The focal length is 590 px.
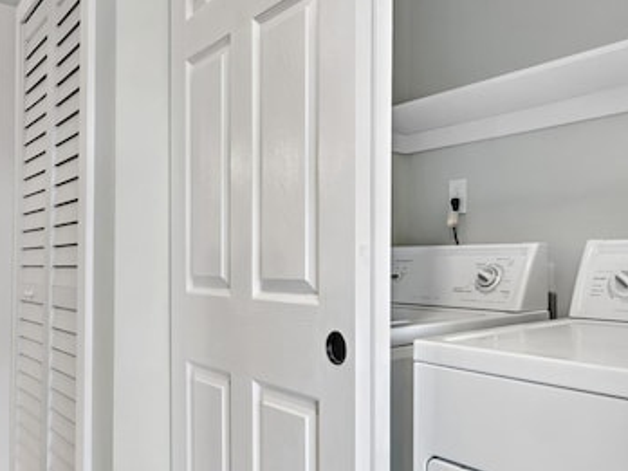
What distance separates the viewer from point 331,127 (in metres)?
1.09

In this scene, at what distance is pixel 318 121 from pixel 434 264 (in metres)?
0.97

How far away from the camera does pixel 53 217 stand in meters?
2.14

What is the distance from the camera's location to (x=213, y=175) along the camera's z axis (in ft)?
4.88

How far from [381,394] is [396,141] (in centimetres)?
143

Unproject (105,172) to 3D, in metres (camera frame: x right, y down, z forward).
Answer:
(-0.56, -0.17, 1.68)

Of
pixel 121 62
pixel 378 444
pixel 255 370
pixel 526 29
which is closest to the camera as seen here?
pixel 378 444

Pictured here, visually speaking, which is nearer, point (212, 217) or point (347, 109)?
point (347, 109)

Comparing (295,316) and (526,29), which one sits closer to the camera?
(295,316)

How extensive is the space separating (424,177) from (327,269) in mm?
1262

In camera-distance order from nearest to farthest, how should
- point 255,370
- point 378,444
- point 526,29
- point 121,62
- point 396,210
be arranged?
point 378,444
point 255,370
point 121,62
point 526,29
point 396,210

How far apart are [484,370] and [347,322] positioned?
10.0 inches

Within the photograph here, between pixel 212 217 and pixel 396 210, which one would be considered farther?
pixel 396 210

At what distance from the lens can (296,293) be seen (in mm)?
1203

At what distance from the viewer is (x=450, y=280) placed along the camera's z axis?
1.86m

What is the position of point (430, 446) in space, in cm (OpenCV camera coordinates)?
(21, 38, 103)

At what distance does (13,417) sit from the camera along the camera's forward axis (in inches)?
103

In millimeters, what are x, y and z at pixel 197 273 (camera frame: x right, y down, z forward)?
(-294, 99, 1561)

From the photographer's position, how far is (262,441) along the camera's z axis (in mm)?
1278

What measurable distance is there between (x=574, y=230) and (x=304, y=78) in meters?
1.01

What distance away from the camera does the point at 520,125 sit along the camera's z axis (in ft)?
6.04

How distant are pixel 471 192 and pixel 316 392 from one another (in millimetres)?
1170

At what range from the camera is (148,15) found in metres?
1.69
